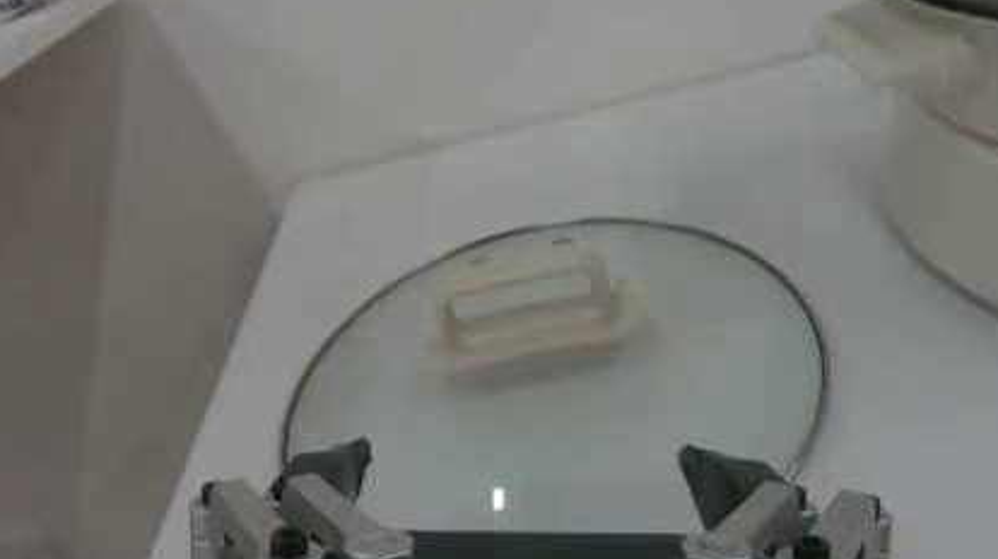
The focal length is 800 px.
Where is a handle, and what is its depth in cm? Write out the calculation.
Position in the image: (910, 56)
Edges: (882, 86), (920, 16)
Apparent span = √((920 - 882)² + (86 - 16)²) = 80 px
Physical span ≈ 3.5 cm
Distance = focal length × physical span / apparent span = 800 × 3.5 / 80 = 35.0 cm
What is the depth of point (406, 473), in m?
0.382
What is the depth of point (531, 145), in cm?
65.1
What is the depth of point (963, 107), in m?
0.331
